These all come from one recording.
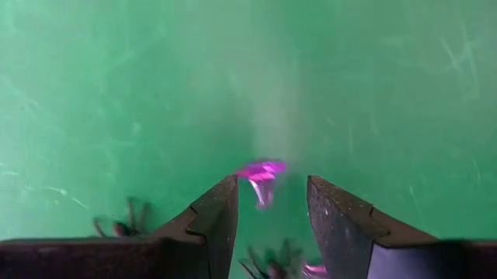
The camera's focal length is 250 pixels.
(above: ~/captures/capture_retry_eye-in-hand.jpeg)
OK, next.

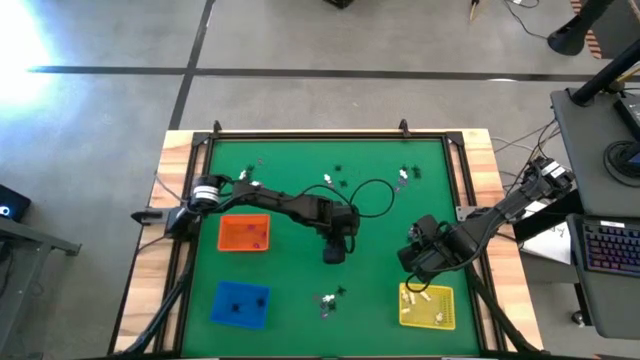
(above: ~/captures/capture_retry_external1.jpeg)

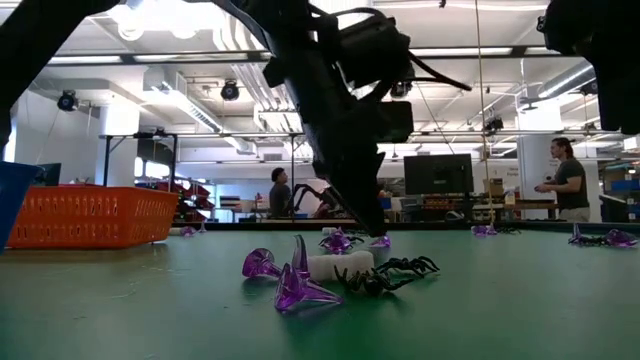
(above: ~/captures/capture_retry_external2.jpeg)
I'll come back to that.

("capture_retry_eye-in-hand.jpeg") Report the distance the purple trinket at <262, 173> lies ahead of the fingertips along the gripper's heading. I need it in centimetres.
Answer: 1.1 cm
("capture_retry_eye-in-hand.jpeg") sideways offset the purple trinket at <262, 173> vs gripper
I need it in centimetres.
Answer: 0.4 cm left
